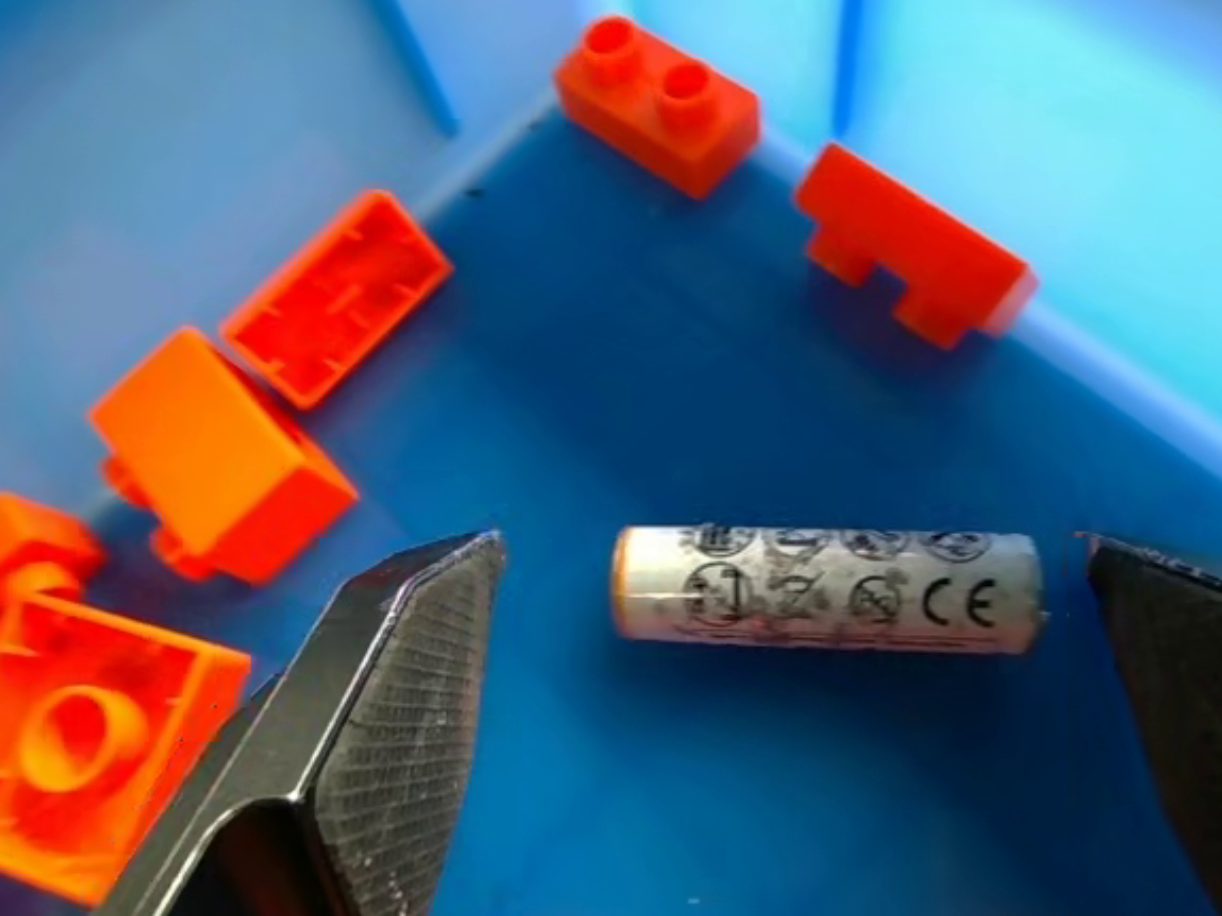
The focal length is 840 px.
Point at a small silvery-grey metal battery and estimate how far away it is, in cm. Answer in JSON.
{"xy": [827, 585], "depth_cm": 10.5}
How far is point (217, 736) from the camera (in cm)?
6.2
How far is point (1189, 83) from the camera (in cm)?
8.5
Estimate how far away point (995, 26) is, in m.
0.097
